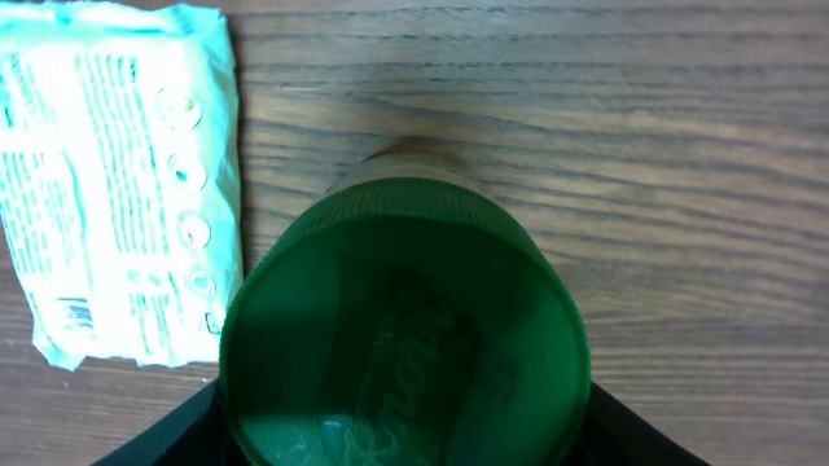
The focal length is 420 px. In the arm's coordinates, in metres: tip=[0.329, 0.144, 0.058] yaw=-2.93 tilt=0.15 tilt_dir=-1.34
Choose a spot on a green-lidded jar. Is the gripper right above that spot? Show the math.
Green-lidded jar: at (404, 361)
Where the gripper would land: (409, 385)
Error right in the image ≈ -0.001 m
Error up in the image ≈ 0.020 m
Image right, in the arm's axes = (cos(yaw), sin(yaw)) = (cos(-2.93), sin(-2.93)) = (-0.978, -0.210)
Image up, in the arm's axes = (-sin(yaw), cos(yaw)) = (0.210, -0.978)
Move = error right × image right + error up × image up = -0.001 × (-0.978, -0.210) + 0.020 × (0.210, -0.978) = (0.005, -0.019) m
Target = tip + move = (0.329, 0.144) + (0.005, -0.019) = (0.334, 0.125) m
Length of the move = √(0.005² + (-0.019)²) = 0.01965 m
Lined up (within 0.02 m)? 0.01965 < 0.02, so yes
